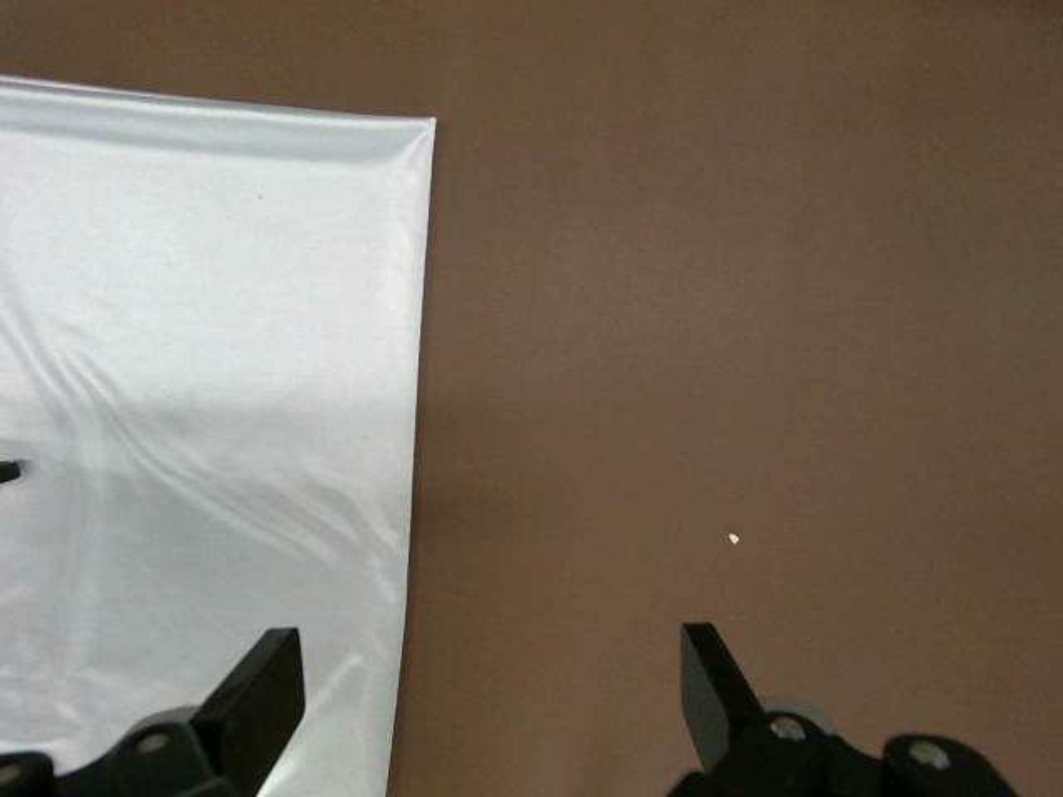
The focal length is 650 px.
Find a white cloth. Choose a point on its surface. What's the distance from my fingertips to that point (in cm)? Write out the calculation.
Where the fingertips would meet: at (493, 635), depth ≈ 16.4 cm
White cloth: at (211, 261), depth ≈ 56.5 cm
Forward = object depth - fingertip depth = 56.5 - 16.4 = 40.1 cm
Right of the fingertips ≈ -27.5 cm
Down from the fingertips ≈ -18.3 cm
Straight-line distance = sqrt(forward^2 + right^2 + down^2) = sqrt(40.1^2 + (-27.5)^2 + (-18.3)^2) = 52.0 cm
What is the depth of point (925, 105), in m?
0.562
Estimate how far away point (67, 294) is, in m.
0.564
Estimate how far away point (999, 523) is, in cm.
59.5
